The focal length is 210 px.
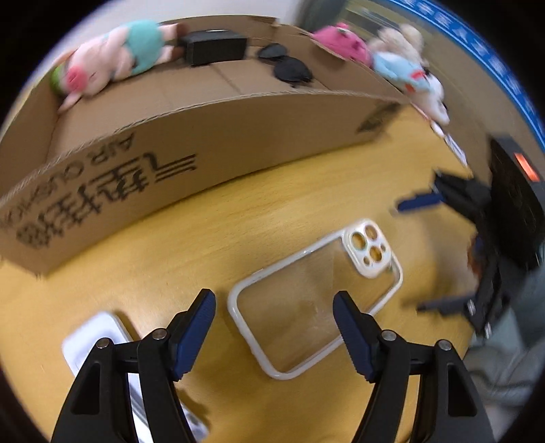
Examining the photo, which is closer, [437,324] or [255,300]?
[255,300]

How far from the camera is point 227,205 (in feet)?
0.520

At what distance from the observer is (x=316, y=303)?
14.8 centimetres

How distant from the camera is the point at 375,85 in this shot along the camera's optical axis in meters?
0.226

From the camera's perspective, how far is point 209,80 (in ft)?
0.701

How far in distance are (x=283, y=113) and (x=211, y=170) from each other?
63mm

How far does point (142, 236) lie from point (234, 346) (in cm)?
10.0

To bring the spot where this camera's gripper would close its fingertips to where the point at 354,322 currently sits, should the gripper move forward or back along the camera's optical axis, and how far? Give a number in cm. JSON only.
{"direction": "back", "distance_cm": 5.0}

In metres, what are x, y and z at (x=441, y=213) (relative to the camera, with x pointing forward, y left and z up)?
(0.254, -0.269, 0.036)

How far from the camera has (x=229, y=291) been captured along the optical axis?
135 mm

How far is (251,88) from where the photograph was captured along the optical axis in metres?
0.225

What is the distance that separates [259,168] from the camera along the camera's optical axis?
0.173 m

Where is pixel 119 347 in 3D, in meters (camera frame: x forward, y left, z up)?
(0.062, 0.066, -0.048)

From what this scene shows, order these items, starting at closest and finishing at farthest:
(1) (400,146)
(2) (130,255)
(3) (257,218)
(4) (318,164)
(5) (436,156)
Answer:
1. (2) (130,255)
2. (3) (257,218)
3. (4) (318,164)
4. (1) (400,146)
5. (5) (436,156)

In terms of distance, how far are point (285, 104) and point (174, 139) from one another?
0.070 meters

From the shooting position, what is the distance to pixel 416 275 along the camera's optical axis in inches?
7.38

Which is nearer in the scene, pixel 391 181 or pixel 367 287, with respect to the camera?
pixel 367 287

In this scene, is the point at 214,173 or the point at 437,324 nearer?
the point at 214,173

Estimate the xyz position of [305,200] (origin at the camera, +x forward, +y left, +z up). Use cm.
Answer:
(18.0, -2.8, 3.1)

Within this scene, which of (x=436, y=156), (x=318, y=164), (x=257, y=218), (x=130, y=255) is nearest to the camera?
(x=130, y=255)

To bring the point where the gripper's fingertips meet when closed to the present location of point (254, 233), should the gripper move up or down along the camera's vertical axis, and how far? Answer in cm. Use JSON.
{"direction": "up", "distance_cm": 3.6}

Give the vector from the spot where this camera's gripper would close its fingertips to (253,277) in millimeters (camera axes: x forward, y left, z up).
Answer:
(12, 14, 6)

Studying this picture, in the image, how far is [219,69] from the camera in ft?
0.764

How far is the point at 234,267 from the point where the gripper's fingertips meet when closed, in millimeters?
32

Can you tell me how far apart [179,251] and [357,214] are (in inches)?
6.37

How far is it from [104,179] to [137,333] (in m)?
0.098

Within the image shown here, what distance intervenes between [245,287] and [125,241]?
9.6cm
